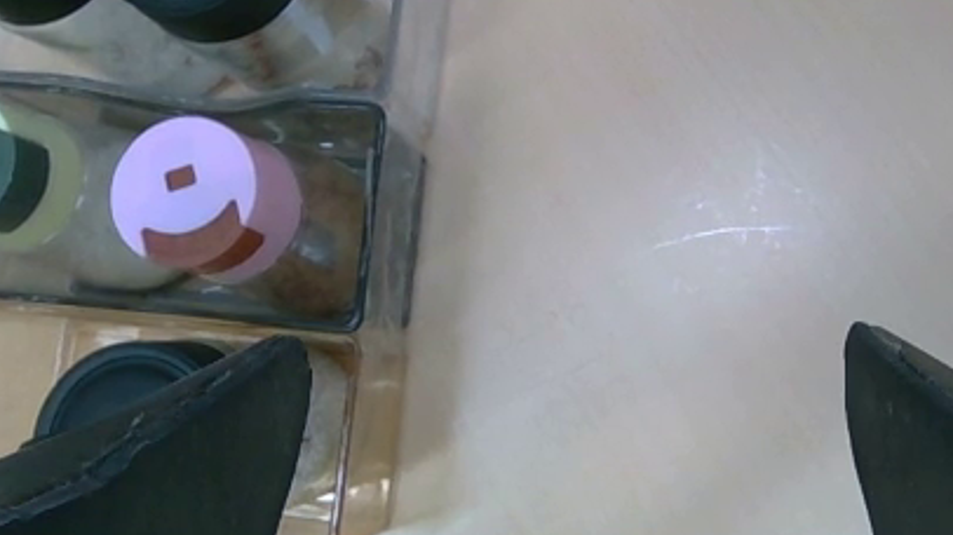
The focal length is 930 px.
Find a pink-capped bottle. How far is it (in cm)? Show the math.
Position in the image: (212, 202)
Endpoints: (115, 175), (360, 257)
Span in pixels = √((360 − 115)² + (257 − 175)²) = 258 px
True span ≈ 7.9 cm
Depth = focal length × true span ÷ span in pixels = 930 × 7.9 ÷ 258 = 28.5 cm
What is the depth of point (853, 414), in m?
0.14
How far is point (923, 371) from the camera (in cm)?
11.8
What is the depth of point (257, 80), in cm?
33.3
